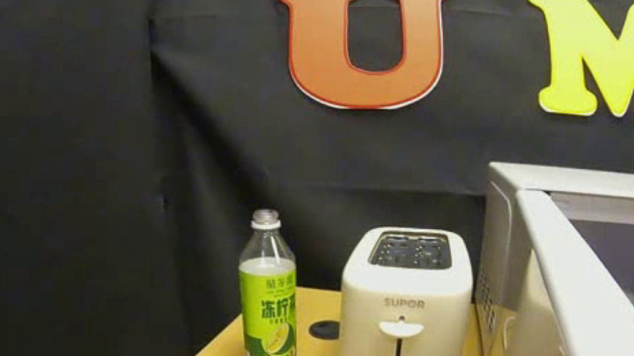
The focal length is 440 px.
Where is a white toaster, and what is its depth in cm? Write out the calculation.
Location: (409, 272)
Edges: (341, 317), (466, 324)
Size in pixels = sqrt((466 - 341)^2 + (324 - 317)^2) = 125 px
Real size: about 11.3 cm
Depth = focal length * real size / size in pixels = 440 * 11.3 / 125 = 39.8 cm
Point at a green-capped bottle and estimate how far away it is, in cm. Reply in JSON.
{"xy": [264, 265], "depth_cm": 44.1}
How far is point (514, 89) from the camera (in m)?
0.627
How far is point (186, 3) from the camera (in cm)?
69.7
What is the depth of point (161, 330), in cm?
81.8
